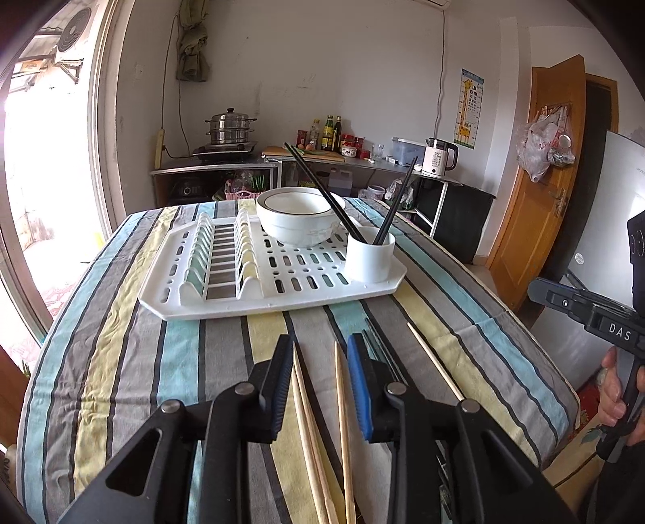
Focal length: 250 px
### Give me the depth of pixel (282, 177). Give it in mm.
1295 mm

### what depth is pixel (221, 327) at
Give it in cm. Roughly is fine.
27 cm

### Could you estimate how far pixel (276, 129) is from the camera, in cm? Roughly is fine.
144 cm

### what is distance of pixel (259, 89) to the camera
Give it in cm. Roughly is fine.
127 cm

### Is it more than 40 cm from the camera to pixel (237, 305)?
no

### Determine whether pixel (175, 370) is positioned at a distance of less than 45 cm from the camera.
yes

